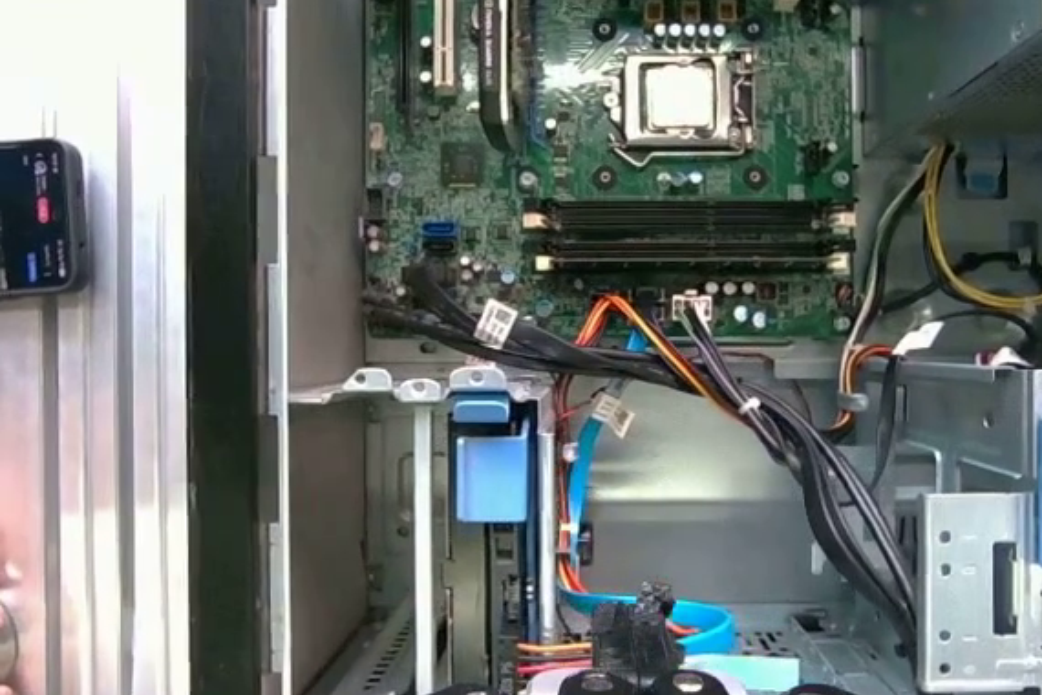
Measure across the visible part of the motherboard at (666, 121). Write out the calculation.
Real span ≈ 24.5 cm
Endpoints: (368, 121), (852, 121)
Apparent span = 852 - 368 = 484 px
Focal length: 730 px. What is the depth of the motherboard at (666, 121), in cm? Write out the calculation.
Depth = focal length × real span / apparent span = 730 × 24.5 / 484 = 37.0 cm
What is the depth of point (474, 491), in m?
0.224
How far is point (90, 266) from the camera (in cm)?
38.1
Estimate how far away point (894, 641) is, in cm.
32.9
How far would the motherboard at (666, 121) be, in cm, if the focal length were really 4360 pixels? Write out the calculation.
Depth = focal length × real span / apparent span = 4360 × 24.5 / 484 = 220.7 cm
